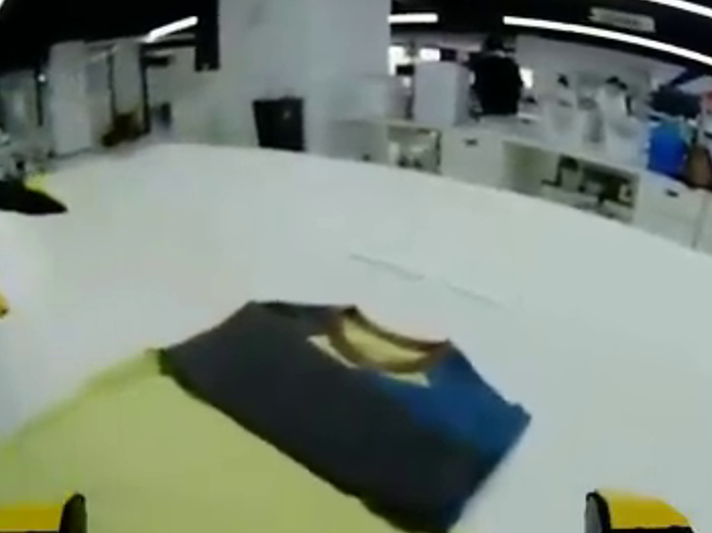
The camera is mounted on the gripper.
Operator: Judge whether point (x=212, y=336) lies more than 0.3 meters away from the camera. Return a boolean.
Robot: true
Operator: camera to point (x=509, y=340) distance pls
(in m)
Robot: approximately 0.462 meters
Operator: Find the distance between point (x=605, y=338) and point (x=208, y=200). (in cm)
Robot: approximately 85.0 centimeters
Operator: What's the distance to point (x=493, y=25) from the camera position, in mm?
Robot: approximately 5610 millimeters
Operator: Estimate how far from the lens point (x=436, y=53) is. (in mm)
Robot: approximately 5275 millimeters
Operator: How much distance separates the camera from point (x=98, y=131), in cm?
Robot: approximately 513.6 centimeters
